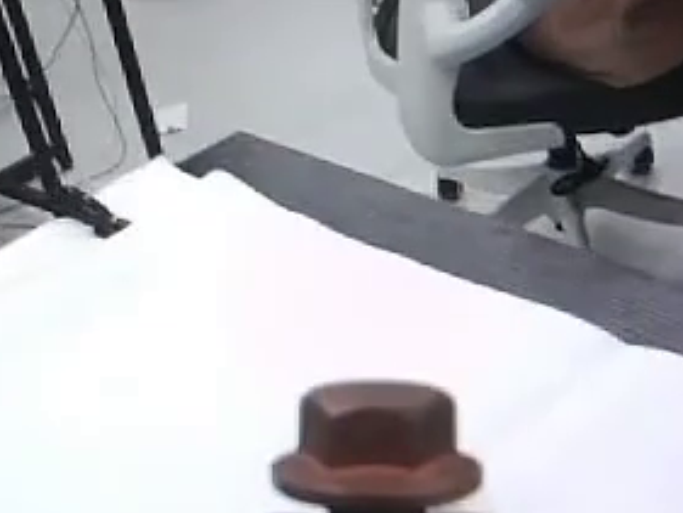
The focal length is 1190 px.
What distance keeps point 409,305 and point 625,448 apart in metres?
0.172

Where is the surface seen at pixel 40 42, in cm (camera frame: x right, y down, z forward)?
(-74.0, -52.5, 297.8)

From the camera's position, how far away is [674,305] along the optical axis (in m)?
0.648

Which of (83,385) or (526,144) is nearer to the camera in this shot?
(83,385)

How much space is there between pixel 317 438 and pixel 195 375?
0.549m

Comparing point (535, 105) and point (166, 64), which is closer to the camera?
point (535, 105)

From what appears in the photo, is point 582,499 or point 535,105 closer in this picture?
point 582,499

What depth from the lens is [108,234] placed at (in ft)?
2.660

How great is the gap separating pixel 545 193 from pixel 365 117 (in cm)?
73.8

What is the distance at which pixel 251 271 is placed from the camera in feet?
2.431

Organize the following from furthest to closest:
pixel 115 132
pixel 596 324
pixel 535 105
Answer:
1. pixel 115 132
2. pixel 535 105
3. pixel 596 324

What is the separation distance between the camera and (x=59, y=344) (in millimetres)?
703

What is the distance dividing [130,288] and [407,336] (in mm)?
191

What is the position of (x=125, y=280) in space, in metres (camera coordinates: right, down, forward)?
(-0.136, 0.015, 0.755)

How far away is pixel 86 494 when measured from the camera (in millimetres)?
584

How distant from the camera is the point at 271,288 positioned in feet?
2.365

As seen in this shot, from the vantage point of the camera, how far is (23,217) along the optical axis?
8.425ft

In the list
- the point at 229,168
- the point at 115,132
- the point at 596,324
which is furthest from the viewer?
the point at 115,132

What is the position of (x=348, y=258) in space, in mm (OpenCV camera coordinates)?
(5, 2, 738)

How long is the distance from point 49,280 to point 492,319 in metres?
0.292

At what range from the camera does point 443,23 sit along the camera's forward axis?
1.500 meters

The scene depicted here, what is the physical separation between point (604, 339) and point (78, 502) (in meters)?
0.280

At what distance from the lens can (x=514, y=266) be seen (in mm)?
706
